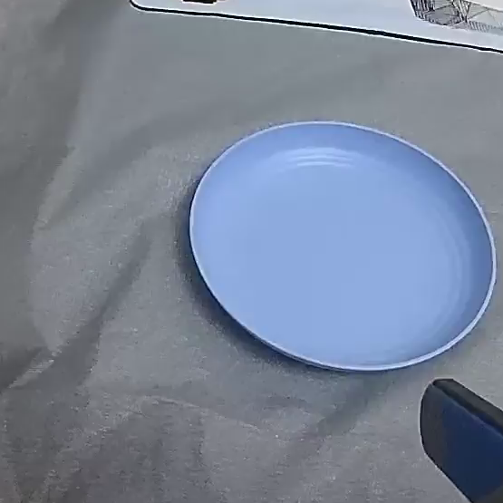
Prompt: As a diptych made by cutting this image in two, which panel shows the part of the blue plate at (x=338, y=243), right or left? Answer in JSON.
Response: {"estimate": "right"}

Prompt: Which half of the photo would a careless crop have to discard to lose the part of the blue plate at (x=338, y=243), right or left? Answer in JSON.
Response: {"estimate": "right"}

